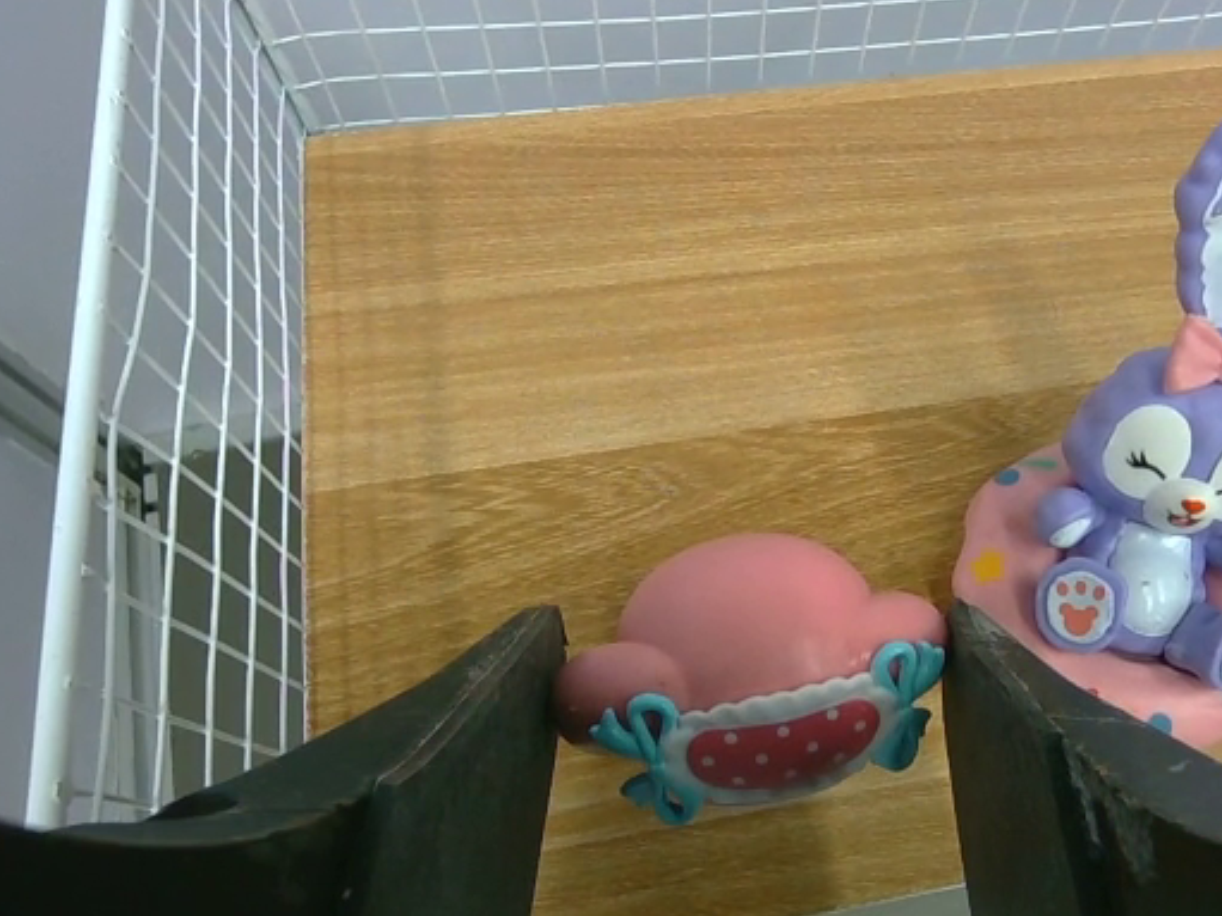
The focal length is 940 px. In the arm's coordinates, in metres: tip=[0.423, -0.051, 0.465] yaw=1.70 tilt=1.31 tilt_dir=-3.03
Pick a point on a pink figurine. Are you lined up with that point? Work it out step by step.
Pink figurine: pixel (756, 675)
Going straight down, the gripper lands at: (749, 631)
Gap right in the picture ≈ 0.000 m
Gap up in the picture ≈ -0.012 m
Picture right, in the arm's axes = (cos(yaw), sin(yaw)) = (cos(1.70), sin(1.70)) = (-0.129, 0.992)
Picture up, in the arm's axes = (-sin(yaw), cos(yaw)) = (-0.992, -0.129)
Move = gap right × picture right + gap up × picture up = 0.000 × (-0.129, 0.992) + (-0.012) × (-0.992, -0.129) = (0.012, 0.002) m
Goal = tip + move = (0.423, -0.051) + (0.012, 0.002) = (0.435, -0.049) m
Distance to move = √(0.012² + 0.002²) = 0.012 m
Lined up (within 0.02 m)? 0.012 < 0.02, so yes
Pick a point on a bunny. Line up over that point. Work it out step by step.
Bunny: pixel (1180, 448)
Going straight down, the gripper lands at: (749, 631)
Gap right in the picture ≈ 0.068 m
Gap up in the picture ≈ 0.026 m
Picture right, in the arm's axes = (cos(yaw), sin(yaw)) = (cos(1.70), sin(1.70)) = (-0.129, 0.992)
Picture up, in the arm's axes = (-sin(yaw), cos(yaw)) = (-0.992, -0.129)
Move = gap right × picture right + gap up × picture up = 0.068 × (-0.129, 0.992) + 0.026 × (-0.992, -0.129) = (-0.035, 0.064) m
Goal = tip + move = (0.423, -0.051) + (-0.035, 0.064) = (0.388, 0.013) m
Distance to move = √((-0.035)² + 0.064²) = 0.073 m
Lined up before moving (within 0.02 m)? 0.073 ≥ 0.02, so no
